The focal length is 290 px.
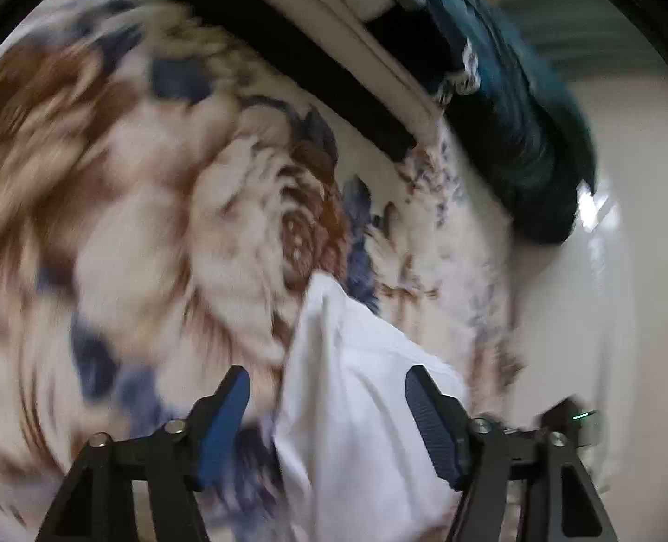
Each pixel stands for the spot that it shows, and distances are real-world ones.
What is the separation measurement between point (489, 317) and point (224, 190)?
19.58 inches

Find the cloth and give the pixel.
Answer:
[350, 409]

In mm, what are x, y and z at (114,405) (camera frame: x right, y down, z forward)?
(-91, 54, 81)

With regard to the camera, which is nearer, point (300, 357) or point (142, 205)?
point (142, 205)

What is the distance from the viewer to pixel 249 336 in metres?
0.135

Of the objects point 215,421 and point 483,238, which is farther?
point 483,238

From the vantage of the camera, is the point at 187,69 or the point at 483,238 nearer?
the point at 187,69

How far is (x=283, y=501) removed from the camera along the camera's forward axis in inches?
5.15

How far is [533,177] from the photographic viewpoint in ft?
1.503

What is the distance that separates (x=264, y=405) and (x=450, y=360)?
0.263 meters

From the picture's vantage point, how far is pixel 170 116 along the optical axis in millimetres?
112

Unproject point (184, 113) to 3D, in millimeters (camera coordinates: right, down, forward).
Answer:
(-77, -86, 118)

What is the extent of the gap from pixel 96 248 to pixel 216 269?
0.059 metres

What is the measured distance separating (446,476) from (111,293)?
13.8 cm

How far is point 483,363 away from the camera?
433mm

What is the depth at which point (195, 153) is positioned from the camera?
0.123 metres

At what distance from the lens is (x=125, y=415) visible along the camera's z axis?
0.083 metres

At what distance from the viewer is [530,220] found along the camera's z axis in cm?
71.8
